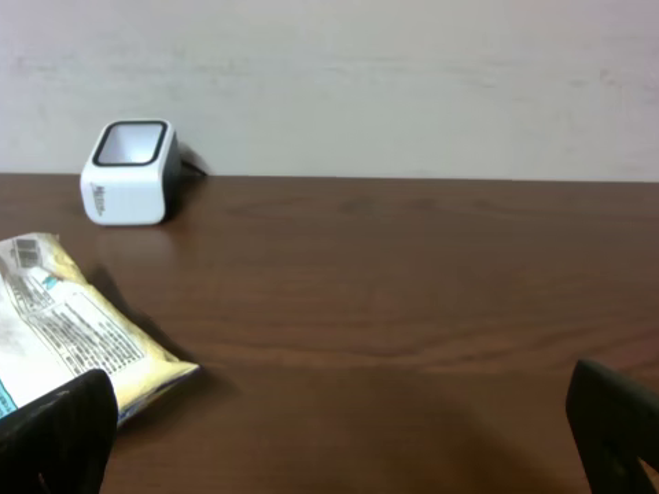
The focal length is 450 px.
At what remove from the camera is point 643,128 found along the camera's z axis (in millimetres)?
563

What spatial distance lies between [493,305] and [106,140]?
0.45 metres

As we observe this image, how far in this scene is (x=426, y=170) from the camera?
0.61 meters

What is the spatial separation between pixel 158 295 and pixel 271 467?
199 mm

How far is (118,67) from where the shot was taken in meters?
0.55

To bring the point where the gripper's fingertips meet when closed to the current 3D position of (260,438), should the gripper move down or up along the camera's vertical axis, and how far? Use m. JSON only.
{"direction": "down", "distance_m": 0.084}

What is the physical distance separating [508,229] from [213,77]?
398 mm

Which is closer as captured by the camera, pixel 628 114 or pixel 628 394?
pixel 628 394

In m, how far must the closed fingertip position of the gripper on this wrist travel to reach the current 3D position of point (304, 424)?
0.20

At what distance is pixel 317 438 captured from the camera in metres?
0.27

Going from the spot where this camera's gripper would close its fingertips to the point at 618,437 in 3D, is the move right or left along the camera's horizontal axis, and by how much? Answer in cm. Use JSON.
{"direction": "right", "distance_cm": 5.2}

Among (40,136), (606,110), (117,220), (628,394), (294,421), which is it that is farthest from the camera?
(40,136)

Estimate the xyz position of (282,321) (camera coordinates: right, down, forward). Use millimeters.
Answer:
(-39, 61, 364)

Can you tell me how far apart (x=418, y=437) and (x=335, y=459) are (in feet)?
0.17

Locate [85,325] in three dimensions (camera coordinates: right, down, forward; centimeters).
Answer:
(-14.8, 4.8, 27.1)

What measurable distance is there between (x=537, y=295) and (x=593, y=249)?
11.8 cm

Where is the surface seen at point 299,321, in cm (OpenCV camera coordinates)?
(-2.4, 6.1, 36.4)

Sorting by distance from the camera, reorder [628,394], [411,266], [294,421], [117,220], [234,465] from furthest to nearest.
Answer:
[117,220], [411,266], [294,421], [234,465], [628,394]

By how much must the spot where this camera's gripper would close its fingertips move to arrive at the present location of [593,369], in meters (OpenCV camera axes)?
(0.053, -0.010, -0.006)

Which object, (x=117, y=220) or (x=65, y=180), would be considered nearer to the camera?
(x=117, y=220)

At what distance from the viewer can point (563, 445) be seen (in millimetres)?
269

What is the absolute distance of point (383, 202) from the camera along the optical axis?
1.803 ft

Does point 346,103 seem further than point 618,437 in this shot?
Yes

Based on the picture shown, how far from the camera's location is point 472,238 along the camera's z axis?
47.8cm

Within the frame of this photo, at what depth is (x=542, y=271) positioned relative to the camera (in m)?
0.42

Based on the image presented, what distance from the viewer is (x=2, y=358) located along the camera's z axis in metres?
0.24

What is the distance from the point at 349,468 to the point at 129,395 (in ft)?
0.43
